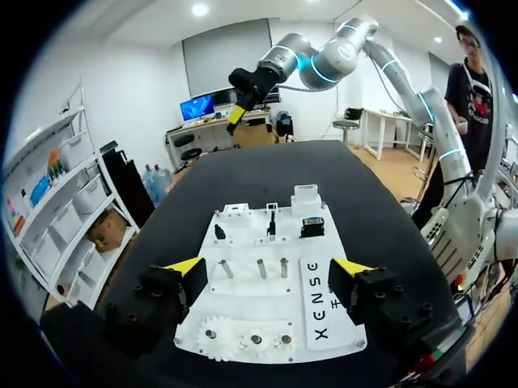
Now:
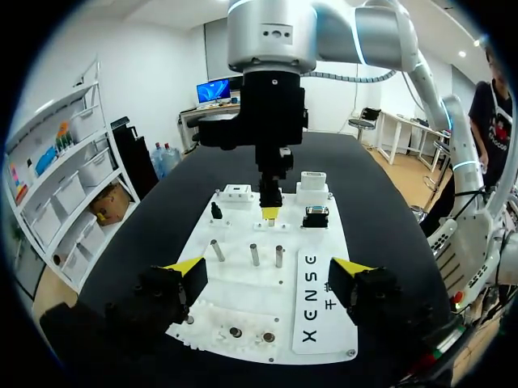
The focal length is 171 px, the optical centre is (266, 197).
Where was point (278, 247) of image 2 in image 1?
[283, 260]
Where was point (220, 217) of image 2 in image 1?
[224, 237]
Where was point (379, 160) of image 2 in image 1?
[366, 160]
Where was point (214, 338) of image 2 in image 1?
[237, 348]
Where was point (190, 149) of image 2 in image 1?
[180, 168]
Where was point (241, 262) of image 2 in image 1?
[250, 277]
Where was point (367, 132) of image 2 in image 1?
[352, 132]
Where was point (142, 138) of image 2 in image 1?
[131, 161]
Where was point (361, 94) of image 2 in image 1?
[342, 95]
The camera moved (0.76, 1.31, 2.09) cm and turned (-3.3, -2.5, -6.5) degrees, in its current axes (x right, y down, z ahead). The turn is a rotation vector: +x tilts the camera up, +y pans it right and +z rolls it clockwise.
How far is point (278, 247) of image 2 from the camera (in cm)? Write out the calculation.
Same point in image 1: (283, 260)
Lens distortion: small
With the camera's turn undone = (283, 260) rotated by (3.3, 2.5, 6.5) degrees = (284, 251)
Parallax in x = 284 − 278 = 6 px, too small to triangulate
Depth by eye ≈ 20.0 cm
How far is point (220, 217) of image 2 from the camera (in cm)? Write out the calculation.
Same point in image 1: (224, 237)
Lens distortion: small
With the camera's turn undone = (224, 237) rotated by (3.3, 2.5, 6.5) degrees = (229, 222)
Parallax in x = 229 − 220 = 9 px, too small to triangulate
Depth by eye ≈ 27.9 cm
